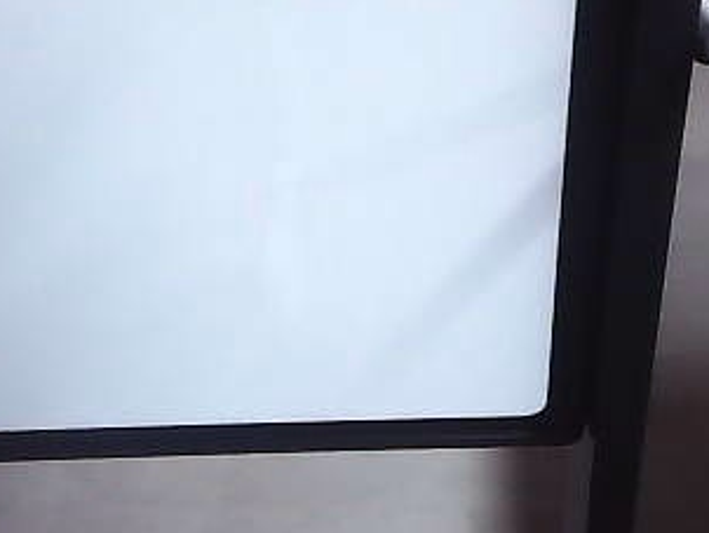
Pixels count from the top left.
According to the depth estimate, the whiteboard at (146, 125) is 0.373 metres from the camera.
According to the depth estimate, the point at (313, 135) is 0.377 metres from the camera.
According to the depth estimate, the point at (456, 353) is 0.423 metres from the camera.
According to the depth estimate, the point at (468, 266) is 0.404 metres from the camera.
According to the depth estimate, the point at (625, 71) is 0.355 metres from the camera.
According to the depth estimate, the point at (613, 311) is 0.401 metres from the camera.
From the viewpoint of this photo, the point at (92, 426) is 0.435 metres away.
